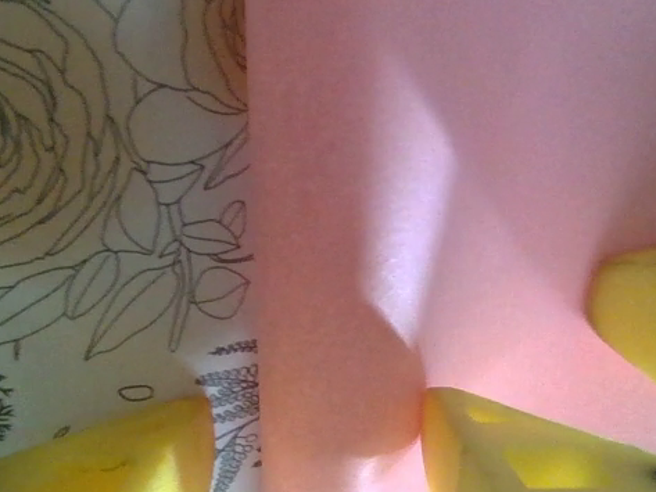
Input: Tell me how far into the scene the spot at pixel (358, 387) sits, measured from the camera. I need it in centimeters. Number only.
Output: 9.8
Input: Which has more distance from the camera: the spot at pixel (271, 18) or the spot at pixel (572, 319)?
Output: spot at pixel (572, 319)
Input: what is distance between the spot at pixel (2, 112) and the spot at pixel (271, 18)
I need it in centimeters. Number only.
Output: 3.6
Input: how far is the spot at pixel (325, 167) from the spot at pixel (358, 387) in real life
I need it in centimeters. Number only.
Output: 4.1
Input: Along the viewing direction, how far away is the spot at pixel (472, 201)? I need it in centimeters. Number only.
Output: 8.9
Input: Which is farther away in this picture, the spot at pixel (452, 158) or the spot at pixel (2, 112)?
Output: spot at pixel (452, 158)
